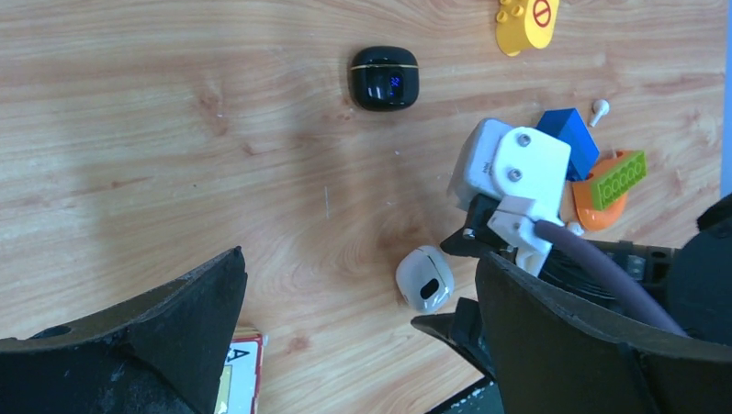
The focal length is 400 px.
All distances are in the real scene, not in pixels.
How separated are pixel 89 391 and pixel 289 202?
212 mm

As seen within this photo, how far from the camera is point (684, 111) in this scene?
1.856 ft

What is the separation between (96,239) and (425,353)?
26.8cm

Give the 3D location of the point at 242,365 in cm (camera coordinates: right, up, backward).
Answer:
(-7.6, -9.8, -24.4)

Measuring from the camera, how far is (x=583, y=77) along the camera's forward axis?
16.97 inches

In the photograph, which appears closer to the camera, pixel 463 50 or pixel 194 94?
pixel 194 94

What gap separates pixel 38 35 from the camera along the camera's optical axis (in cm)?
19.4

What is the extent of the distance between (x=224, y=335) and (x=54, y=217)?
147mm

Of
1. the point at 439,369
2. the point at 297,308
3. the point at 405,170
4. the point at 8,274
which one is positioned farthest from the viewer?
the point at 439,369

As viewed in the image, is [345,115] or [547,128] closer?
[345,115]

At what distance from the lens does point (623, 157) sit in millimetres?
448

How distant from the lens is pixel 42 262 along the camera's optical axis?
20.4 centimetres

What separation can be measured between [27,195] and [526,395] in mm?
241

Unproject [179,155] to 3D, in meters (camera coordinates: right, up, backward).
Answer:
(-0.110, 0.030, -0.233)

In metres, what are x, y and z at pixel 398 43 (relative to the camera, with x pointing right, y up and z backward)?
(0.025, 0.125, -0.304)

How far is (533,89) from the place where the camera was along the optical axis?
1.279ft

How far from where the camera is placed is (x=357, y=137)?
0.965ft

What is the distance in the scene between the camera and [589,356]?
76 millimetres

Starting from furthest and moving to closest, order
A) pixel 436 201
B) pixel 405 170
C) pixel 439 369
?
pixel 439 369, pixel 436 201, pixel 405 170

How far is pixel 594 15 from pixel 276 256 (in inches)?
16.71

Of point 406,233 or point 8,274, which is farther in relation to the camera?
point 406,233

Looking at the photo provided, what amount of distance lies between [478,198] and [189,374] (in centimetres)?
13.4

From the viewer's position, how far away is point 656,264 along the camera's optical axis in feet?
0.65
